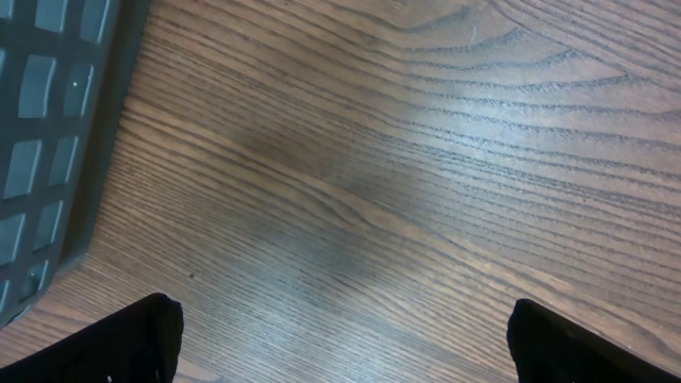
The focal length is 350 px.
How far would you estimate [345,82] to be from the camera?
201 mm

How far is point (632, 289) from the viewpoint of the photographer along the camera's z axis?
0.207 metres

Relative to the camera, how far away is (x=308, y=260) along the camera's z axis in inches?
8.80

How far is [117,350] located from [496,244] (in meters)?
0.198

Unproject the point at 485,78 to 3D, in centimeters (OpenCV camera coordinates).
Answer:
(8.1, -6.4, 19.3)

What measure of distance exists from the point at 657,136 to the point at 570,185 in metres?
0.051

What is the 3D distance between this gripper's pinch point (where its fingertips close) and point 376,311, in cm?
14.0

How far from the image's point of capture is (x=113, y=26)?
16.9 cm

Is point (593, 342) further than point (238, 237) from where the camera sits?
No

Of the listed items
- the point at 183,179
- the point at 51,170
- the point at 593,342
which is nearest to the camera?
the point at 593,342

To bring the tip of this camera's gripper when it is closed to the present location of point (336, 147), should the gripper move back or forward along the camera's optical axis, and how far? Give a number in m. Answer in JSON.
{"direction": "forward", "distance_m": 0.113}

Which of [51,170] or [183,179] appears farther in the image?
[183,179]

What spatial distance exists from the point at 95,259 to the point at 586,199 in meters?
0.319

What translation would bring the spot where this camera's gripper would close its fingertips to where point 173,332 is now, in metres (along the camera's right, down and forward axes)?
(-0.047, 0.007, 0.004)

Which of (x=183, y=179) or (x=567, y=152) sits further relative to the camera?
(x=183, y=179)

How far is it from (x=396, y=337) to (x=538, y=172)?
0.447 ft

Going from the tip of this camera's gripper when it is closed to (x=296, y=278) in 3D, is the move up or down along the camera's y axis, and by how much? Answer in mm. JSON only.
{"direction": "down", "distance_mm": 23}

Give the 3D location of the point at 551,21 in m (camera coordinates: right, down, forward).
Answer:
(0.114, -0.092, 0.185)

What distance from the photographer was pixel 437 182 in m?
0.206

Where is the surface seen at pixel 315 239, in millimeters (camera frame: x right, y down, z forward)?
(-16, 30, 220)

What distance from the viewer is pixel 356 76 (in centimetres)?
20.0

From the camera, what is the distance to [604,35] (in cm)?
18.4

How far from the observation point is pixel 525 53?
0.620 ft

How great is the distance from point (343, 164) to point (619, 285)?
0.183m

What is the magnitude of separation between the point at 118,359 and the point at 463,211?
0.600 feet

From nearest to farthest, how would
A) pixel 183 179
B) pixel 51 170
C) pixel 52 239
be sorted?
pixel 51 170 < pixel 52 239 < pixel 183 179

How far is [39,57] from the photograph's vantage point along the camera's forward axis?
0.446ft
